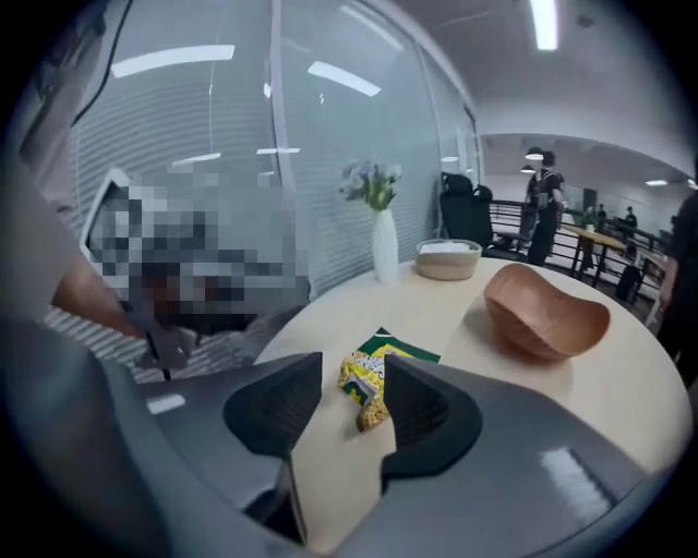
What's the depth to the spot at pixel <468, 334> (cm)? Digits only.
25.8

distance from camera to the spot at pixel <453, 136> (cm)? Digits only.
104.7

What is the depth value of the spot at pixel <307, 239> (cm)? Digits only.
48.7

